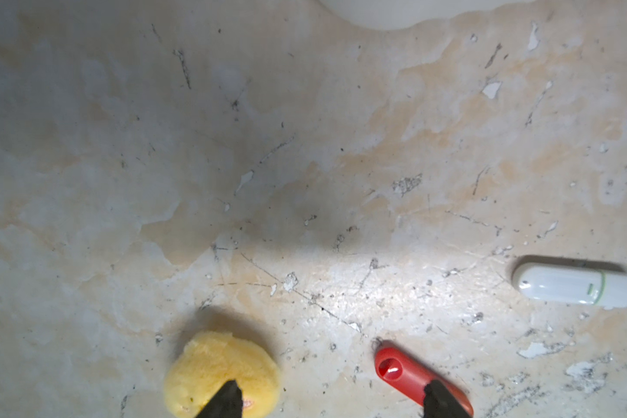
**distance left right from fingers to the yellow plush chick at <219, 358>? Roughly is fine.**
0.06 metres to the left.

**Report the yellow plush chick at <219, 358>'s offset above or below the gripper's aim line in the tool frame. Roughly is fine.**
0.03 metres down.

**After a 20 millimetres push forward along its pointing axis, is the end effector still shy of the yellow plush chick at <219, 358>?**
Yes.

